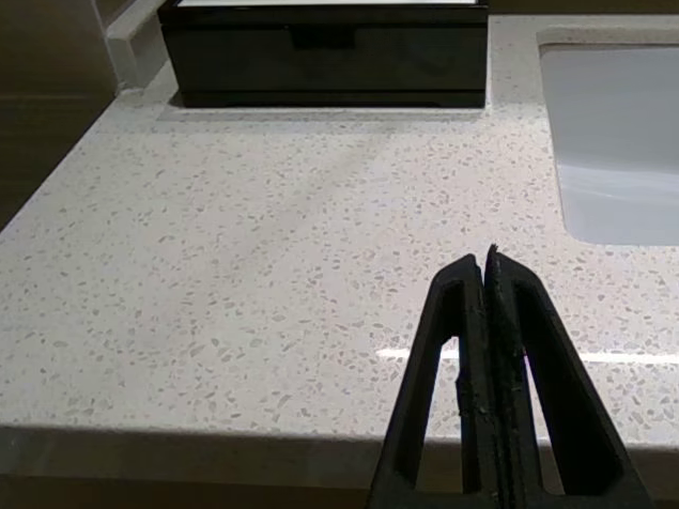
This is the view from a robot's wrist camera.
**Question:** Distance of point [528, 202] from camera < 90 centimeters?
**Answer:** yes

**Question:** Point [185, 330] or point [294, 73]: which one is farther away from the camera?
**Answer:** point [294, 73]

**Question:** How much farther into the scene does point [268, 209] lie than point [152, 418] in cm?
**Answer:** about 11.4 centimeters

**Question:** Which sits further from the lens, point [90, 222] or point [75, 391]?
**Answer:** point [90, 222]

